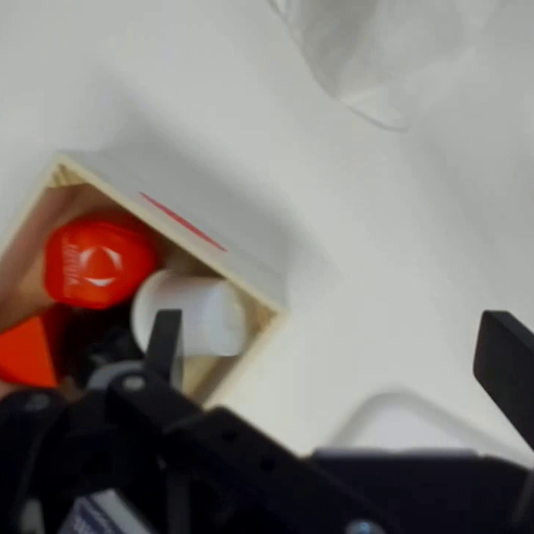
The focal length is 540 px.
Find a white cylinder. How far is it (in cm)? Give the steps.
Position in the image: (211, 315)
Edges: (186, 356), (194, 276)
Span in the image = sqrt((194 - 186)**2 + (356 - 276)**2) = 80 px
Actual span ~ 4.0 cm
Distance = focal length * actual span / span in the image = 540 * 4.0 / 80 = 27.0 cm
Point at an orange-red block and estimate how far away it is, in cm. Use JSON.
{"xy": [22, 351], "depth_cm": 29.1}
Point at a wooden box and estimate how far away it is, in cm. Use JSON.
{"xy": [187, 205], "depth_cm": 31.3}
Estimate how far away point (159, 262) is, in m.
0.31
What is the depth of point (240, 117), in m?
0.30
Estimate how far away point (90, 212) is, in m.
0.30
